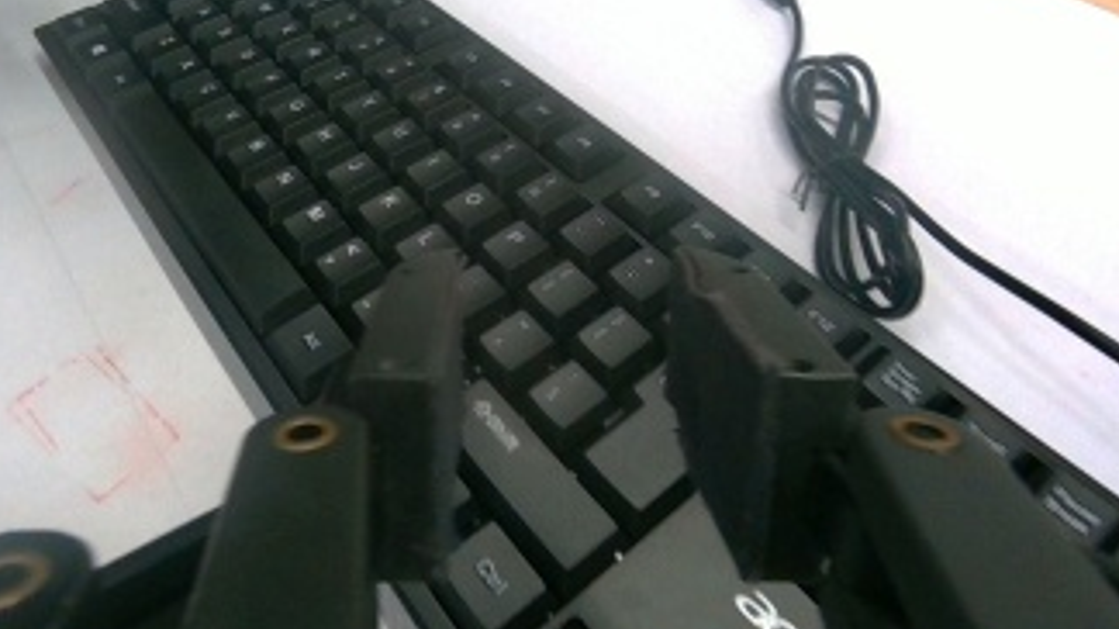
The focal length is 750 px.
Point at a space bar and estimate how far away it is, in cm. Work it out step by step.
Location: (264, 285)
Edges: (182, 223), (230, 189)
Size in pixels = sqrt((230 - 182)**2 + (223 - 189)**2) = 59 px
Actual size ~ 1.6 cm
Distance from the camera = focal length * actual size / size in pixels = 750 * 1.6 / 59 = 20.3 cm
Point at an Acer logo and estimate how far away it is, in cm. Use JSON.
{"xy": [761, 620], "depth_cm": 14.1}
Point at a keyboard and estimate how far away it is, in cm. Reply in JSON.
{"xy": [336, 139], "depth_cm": 22.8}
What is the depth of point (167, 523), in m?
0.172
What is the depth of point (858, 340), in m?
0.177
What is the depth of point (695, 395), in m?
0.092
